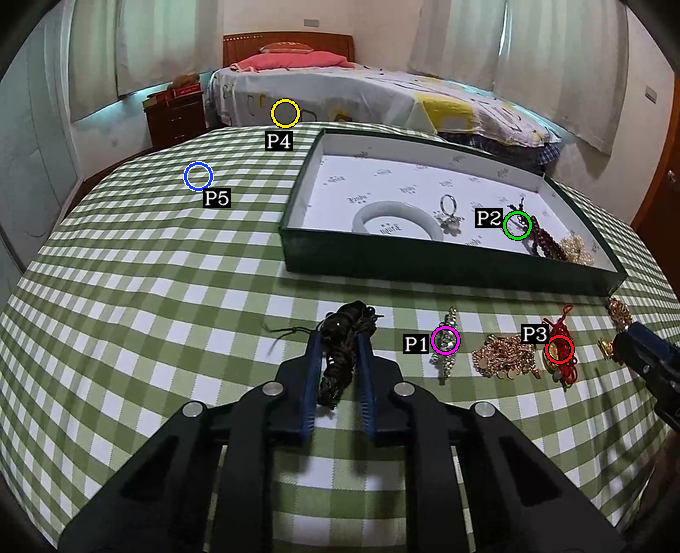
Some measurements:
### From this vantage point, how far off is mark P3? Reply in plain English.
It's 0.123 m away.

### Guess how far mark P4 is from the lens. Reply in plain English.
It's about 0.826 m away.

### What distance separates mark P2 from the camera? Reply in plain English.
It's 0.228 m away.

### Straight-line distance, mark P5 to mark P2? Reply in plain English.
Somewhere around 0.364 m.

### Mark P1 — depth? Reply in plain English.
It's roughly 0.135 m from the lens.

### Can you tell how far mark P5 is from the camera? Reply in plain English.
0.265 m or so.

